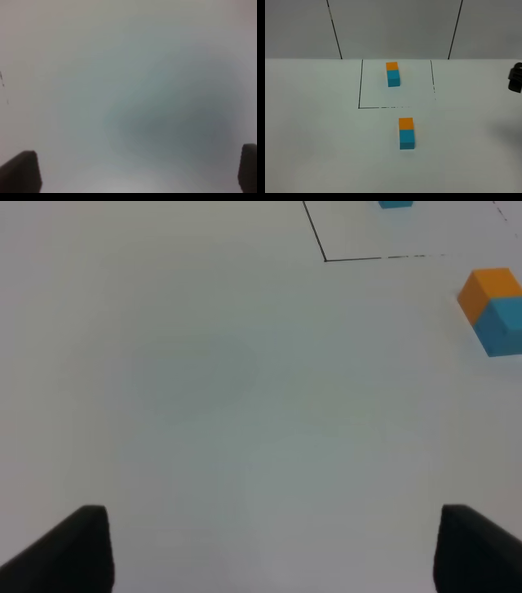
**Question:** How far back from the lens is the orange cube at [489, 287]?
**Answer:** Roughly 41.2 centimetres

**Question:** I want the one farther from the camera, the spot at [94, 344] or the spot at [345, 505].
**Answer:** The spot at [94, 344]

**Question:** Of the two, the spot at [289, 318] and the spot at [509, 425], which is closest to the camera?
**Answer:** The spot at [509, 425]

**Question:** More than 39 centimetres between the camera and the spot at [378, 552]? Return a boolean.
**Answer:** False

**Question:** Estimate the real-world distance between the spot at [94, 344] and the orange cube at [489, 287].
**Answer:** Roughly 40.1 centimetres

